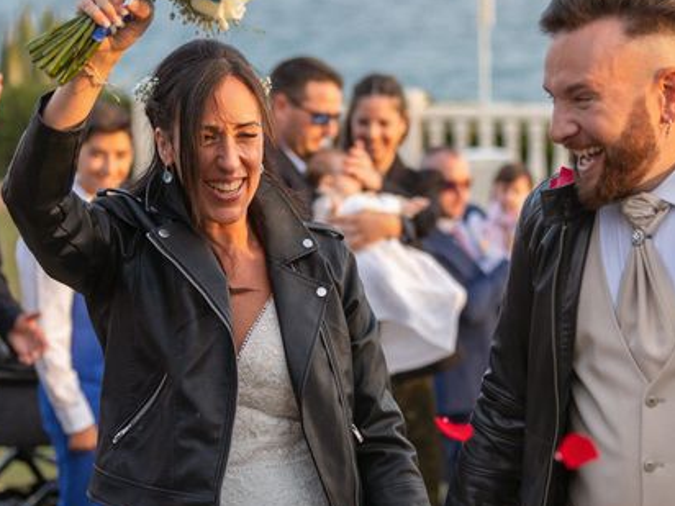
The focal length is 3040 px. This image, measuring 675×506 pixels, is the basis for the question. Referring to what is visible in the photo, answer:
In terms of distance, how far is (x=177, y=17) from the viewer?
21.1 feet

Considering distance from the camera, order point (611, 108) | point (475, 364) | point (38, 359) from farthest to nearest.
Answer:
point (475, 364), point (38, 359), point (611, 108)

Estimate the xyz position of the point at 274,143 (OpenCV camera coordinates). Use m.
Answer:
(-0.14, -0.25, 6.95)

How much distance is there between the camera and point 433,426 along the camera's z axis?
39.1 ft

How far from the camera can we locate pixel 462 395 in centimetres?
1316

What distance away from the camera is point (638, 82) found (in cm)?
569

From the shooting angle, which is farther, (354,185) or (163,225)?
(354,185)

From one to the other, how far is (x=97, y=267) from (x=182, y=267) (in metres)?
0.19

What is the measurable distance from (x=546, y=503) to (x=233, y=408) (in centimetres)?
78

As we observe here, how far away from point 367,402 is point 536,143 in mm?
19711

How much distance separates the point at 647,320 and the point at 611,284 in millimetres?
146

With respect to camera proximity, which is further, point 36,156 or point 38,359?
point 38,359

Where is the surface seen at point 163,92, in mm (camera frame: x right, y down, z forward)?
(-377, -347, 6565)

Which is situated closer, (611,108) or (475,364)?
(611,108)

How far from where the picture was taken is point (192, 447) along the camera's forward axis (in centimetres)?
635

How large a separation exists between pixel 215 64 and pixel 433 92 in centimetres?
7347

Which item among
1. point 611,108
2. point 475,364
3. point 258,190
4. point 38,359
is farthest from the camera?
point 475,364

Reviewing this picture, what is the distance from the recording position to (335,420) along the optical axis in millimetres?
6577

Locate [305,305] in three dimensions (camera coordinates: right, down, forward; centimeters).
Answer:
(-7, 11, 662)

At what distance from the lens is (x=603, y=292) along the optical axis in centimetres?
587

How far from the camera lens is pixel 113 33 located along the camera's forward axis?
6.10m

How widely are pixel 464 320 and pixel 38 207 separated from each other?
7.07 meters

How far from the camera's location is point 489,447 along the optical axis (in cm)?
630
